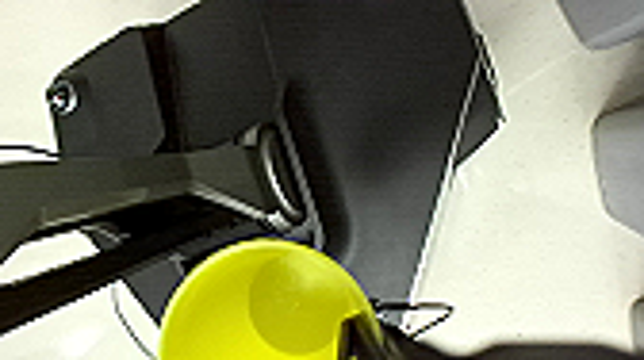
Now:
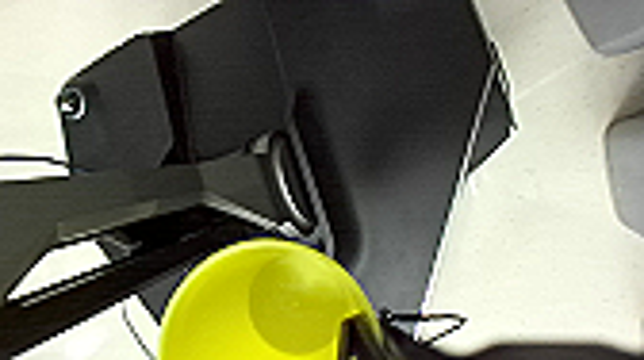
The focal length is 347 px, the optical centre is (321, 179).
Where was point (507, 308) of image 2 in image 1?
[497, 299]
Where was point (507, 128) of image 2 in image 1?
[496, 120]
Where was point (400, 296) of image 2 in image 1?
[389, 285]
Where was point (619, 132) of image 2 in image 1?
[607, 124]
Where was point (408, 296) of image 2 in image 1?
[396, 285]
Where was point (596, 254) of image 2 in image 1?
[583, 246]
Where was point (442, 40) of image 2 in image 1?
[430, 33]
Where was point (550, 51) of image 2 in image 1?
[539, 45]
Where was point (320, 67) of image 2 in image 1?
[309, 59]
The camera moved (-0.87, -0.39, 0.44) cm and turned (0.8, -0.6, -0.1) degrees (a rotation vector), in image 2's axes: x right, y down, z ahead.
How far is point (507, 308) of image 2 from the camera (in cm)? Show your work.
Same point in image 1: (497, 299)
Lens distortion: small
Without the rotation = (497, 299) rotated by (-0.8, 0.6, 0.1) degrees = (502, 305)
Parallax in x = 502 - 507 = -5 px, too small to triangulate
Estimated depth ≈ 68.5 cm
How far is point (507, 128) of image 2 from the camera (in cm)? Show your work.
Same point in image 1: (496, 120)
Lens distortion: small
Without the rotation = (496, 120) rotated by (-0.8, 0.6, 0.1) degrees = (500, 125)
Parallax in x = 500 - 507 = -7 px, too small to triangulate
Estimated depth ≈ 43.9 cm
